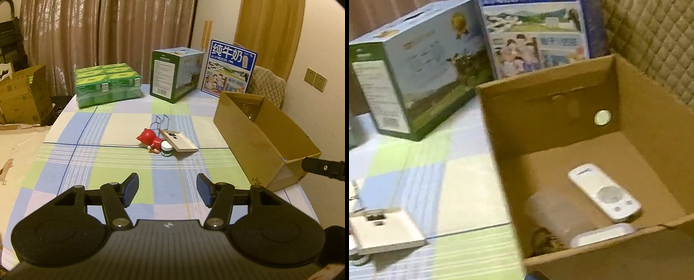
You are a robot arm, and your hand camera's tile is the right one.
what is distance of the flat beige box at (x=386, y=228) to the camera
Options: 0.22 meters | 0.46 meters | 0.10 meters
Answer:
0.46 meters
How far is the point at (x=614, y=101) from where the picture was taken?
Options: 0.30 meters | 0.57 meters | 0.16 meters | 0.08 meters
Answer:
0.57 meters
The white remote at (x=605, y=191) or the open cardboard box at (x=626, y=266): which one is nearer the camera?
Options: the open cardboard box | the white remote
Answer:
the open cardboard box
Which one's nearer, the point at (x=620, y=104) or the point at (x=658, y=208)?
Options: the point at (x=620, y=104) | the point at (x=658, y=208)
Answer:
the point at (x=658, y=208)
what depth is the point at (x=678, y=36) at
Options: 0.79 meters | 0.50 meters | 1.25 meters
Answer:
0.79 meters
